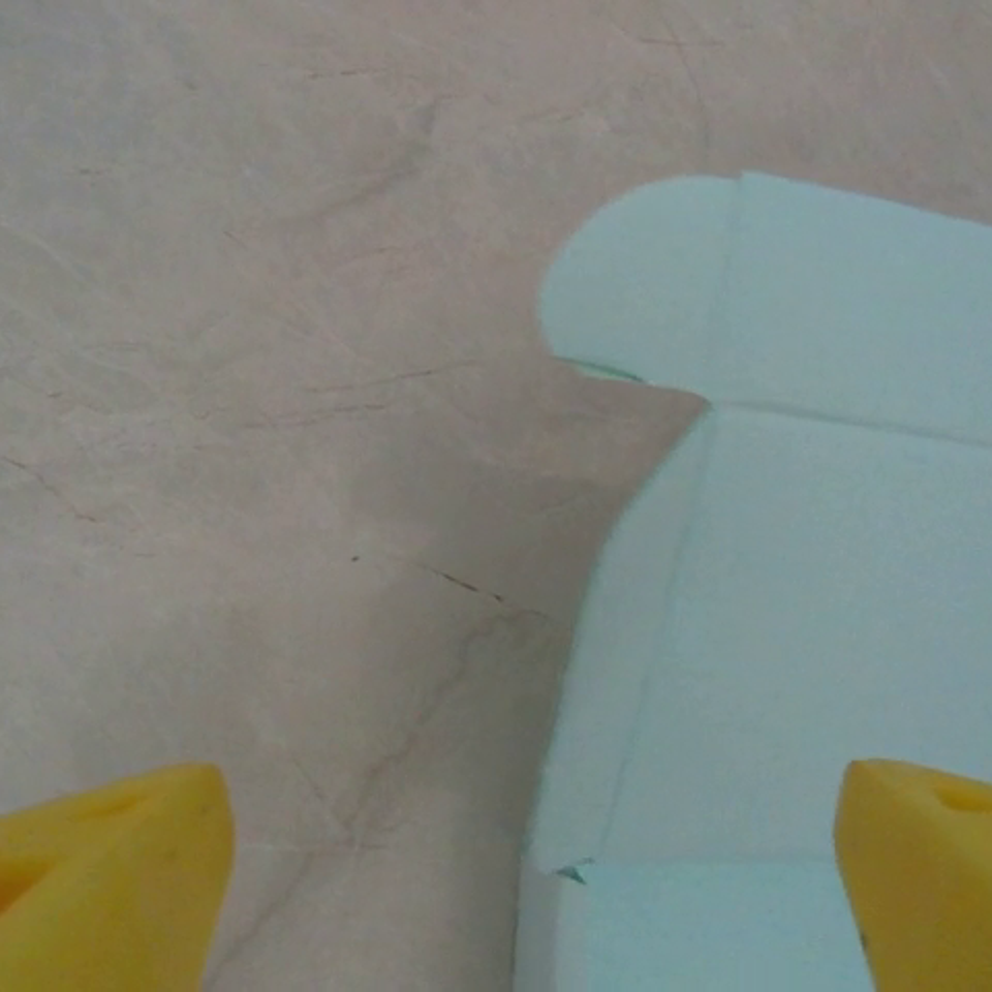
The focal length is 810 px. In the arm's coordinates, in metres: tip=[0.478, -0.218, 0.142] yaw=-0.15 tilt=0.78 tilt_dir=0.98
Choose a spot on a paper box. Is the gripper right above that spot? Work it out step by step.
Paper box: pixel (916, 542)
Spot straight below the gripper: (344, 748)
Gap right in the picture ≈ 0.099 m
Gap up in the picture ≈ 0.041 m
Picture right, in the arm's axes = (cos(yaw), sin(yaw)) = (cos(-0.15), sin(-0.15)) = (0.989, -0.149)
Picture up, in the arm's axes = (-sin(yaw), cos(yaw)) = (0.149, 0.989)
Move = gap right × picture right + gap up × picture up = 0.099 × (0.989, -0.149) + 0.041 × (0.149, 0.989) = (0.104, 0.026) m
Goal = tip + move = (0.478, -0.218) + (0.104, 0.026) = (0.582, -0.192) m
Length of the move = √(0.104² + 0.026²) = 0.107 m
Lined up (within 0.02 m)? 0.107 ≥ 0.02, so no
